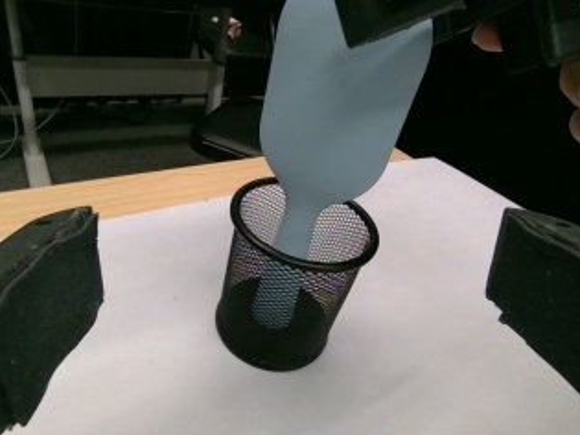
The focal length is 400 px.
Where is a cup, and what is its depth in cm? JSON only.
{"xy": [297, 277], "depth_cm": 21.3}
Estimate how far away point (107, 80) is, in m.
1.568
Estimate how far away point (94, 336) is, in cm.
26.0
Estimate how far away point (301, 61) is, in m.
0.185
